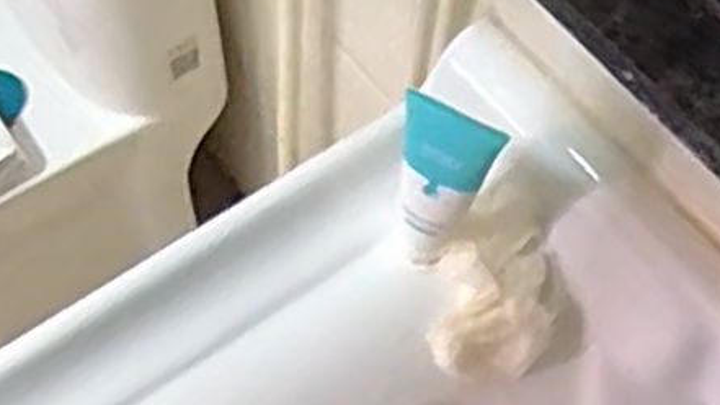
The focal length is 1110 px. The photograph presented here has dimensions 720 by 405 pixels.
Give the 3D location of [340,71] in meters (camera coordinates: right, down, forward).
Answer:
(-0.018, -0.122, 1.026)

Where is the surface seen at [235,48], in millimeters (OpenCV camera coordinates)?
(-132, -164, 1173)

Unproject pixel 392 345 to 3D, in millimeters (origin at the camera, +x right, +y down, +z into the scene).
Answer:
(21, 91, 706)

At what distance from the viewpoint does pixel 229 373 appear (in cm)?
69.8

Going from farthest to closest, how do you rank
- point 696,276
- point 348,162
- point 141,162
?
point 141,162 > point 348,162 > point 696,276

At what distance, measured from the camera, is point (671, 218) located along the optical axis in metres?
0.655

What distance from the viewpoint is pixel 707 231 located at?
644 mm

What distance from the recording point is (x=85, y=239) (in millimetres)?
1305

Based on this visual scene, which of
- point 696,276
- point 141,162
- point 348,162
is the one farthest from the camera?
point 141,162

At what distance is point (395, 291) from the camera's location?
0.718 m

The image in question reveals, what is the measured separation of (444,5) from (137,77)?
0.490 meters

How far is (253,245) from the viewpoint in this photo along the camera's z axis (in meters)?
0.706

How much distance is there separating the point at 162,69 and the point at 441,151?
0.578 metres

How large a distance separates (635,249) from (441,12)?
0.678ft

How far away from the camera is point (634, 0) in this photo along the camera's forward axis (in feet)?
1.460

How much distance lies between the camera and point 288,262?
0.715 m

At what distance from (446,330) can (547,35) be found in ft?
0.648

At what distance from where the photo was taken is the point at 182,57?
1.120 meters

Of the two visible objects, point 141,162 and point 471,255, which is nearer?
point 471,255

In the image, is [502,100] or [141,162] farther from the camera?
[141,162]

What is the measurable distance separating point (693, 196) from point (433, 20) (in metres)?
0.214

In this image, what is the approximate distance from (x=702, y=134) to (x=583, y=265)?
0.925 feet

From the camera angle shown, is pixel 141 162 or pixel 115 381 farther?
pixel 141 162
